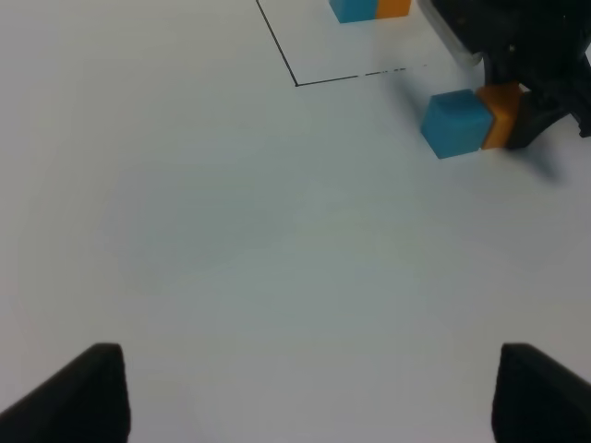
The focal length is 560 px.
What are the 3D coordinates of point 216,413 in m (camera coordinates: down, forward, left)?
(0.107, 0.319, 0.048)

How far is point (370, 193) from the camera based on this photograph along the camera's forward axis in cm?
43.3

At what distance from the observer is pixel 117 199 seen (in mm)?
408

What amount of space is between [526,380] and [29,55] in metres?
0.516

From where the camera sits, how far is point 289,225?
40.7 centimetres

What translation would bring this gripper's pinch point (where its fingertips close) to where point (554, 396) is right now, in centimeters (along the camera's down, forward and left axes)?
(0.0, -2.5, -4.1)

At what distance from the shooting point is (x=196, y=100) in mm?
482

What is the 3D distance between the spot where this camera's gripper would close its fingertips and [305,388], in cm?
21.9

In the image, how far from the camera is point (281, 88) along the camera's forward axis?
500 mm

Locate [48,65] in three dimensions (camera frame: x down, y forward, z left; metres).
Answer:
(-0.139, 0.494, 0.220)

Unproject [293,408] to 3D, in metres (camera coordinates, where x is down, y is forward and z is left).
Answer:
(0.106, 0.325, 0.004)

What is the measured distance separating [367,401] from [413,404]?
27 mm

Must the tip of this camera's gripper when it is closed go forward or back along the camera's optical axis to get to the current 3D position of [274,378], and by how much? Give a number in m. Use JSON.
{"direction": "forward", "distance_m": 0.211}

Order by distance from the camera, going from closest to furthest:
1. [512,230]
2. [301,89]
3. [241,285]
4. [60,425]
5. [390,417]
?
[60,425] < [390,417] < [241,285] < [512,230] < [301,89]

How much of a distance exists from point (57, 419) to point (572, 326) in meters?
0.357

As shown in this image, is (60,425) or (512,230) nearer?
(60,425)

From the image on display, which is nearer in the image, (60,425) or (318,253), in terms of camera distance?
(60,425)

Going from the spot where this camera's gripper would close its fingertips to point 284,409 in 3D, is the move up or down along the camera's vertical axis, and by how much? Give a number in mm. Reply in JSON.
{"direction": "down", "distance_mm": 76}

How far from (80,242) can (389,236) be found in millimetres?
215

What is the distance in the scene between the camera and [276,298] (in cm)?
36.8

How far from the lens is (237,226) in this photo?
1.319 feet

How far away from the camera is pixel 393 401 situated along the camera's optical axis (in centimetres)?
33.3

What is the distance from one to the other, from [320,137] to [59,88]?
0.224 m

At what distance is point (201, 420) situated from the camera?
31.7cm

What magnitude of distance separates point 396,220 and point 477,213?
65 mm

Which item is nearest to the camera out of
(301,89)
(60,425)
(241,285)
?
(60,425)

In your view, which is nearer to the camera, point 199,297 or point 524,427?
point 524,427
